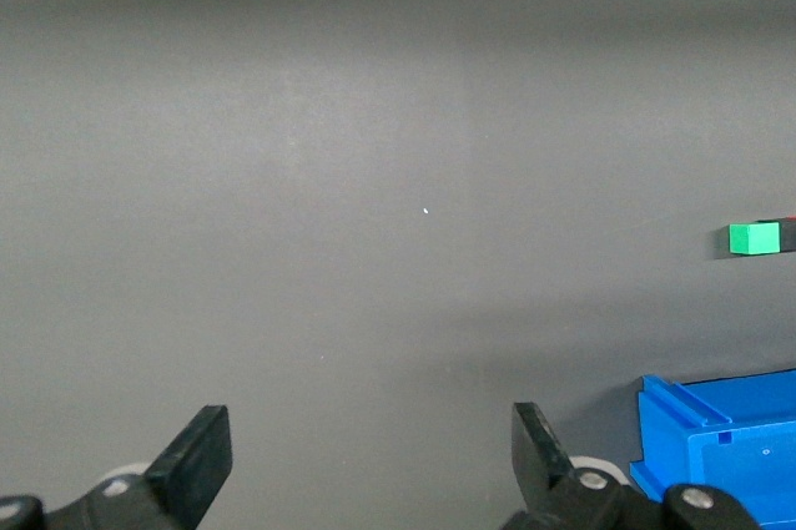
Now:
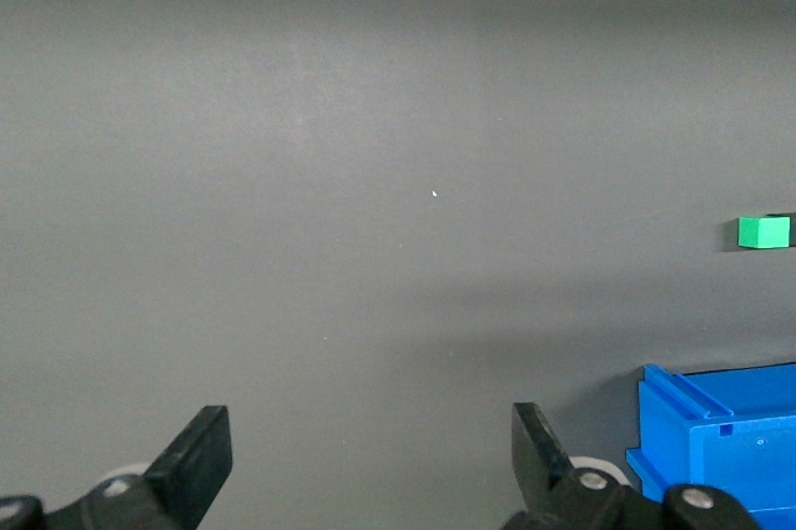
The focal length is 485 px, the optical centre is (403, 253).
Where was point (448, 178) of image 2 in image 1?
[439, 195]
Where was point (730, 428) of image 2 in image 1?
[729, 435]
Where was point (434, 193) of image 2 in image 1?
[426, 211]
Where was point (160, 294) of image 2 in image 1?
[158, 318]
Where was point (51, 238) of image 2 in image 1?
[52, 266]
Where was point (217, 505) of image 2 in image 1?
out of view
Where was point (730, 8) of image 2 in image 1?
[706, 22]
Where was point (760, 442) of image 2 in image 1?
[766, 451]
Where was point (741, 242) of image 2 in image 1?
[733, 249]
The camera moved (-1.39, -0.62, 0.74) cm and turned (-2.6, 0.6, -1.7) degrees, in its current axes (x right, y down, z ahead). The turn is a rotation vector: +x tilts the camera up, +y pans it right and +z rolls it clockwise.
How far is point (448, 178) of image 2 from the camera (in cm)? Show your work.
In image 1: (439, 195)
Lens distortion: small
Without the rotation = (439, 195) rotated by (2.6, -0.6, 1.7) degrees = (436, 174)
Disparity in x = 436 - 448 = -12 px
Pixels from centre = 436 - 403 = 33 px
Depth = (focal length · move right - pixels from centre · move ahead) / disparity = (485 · (-1.39) - 33 · 0.74) / (-12) = (-674.15 - 24.42) / (-12) = -698.57 / (-12) = 58.2 cm
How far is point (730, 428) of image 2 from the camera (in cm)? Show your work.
In image 1: (729, 435)
Lens distortion: small
Without the rotation = (729, 435) rotated by (2.6, -0.6, 1.7) degrees = (711, 418)
Disparity in x = 711 - 730 = -19 px
Pixels from centre = 711 - 403 = 308 px
Depth = (focal length · move right - pixels from centre · move ahead) / disparity = (485 · (-1.39) - 308 · 0.74) / (-19) = (-674.15 - 227.92) / (-19) = -902.07 / (-19) = 47.5 cm
